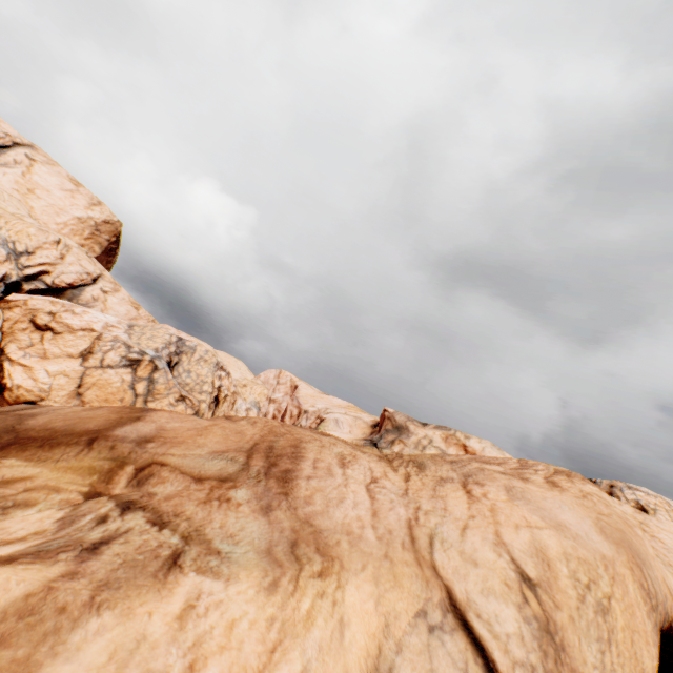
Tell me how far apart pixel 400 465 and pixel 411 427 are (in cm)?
2950

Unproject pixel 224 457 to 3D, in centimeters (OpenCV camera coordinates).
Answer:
(-197, 213, 591)

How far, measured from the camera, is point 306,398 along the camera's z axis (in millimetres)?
47125

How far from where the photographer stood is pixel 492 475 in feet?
25.2

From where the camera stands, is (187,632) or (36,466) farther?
(36,466)

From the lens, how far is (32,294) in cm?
2944

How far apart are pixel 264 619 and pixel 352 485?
3369 millimetres

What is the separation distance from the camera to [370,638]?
10.9ft

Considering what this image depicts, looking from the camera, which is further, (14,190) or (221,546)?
(14,190)

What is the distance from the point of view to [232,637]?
97.4 inches

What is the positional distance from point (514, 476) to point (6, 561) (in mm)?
8741

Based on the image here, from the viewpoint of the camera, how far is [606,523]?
262 inches

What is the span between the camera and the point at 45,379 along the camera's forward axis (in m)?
26.0

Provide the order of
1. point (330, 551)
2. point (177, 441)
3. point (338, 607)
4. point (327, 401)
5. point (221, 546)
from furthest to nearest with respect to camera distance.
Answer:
point (327, 401) → point (177, 441) → point (330, 551) → point (221, 546) → point (338, 607)

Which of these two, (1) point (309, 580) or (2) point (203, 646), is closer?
(2) point (203, 646)

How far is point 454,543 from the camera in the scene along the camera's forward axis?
5.44 metres

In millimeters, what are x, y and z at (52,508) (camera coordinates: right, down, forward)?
(-3497, 2114, 4137)

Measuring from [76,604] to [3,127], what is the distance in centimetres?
7690

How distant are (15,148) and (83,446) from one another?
236ft

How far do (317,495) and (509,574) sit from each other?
3075 mm

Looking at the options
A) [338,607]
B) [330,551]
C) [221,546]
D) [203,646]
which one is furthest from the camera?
[330,551]

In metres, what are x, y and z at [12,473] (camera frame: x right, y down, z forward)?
(-4.27, 1.80, 4.43)

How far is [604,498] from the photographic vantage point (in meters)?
7.79
